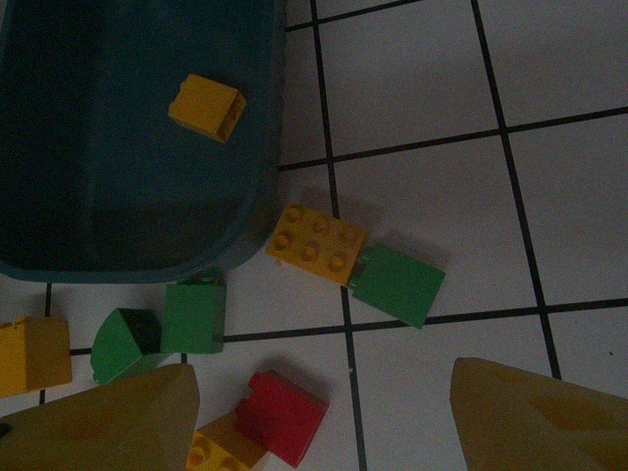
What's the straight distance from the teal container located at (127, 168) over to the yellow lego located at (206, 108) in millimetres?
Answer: About 72 millimetres.
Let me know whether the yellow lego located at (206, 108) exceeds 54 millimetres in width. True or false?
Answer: False.
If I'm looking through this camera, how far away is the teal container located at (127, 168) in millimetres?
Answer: About 262 millimetres.
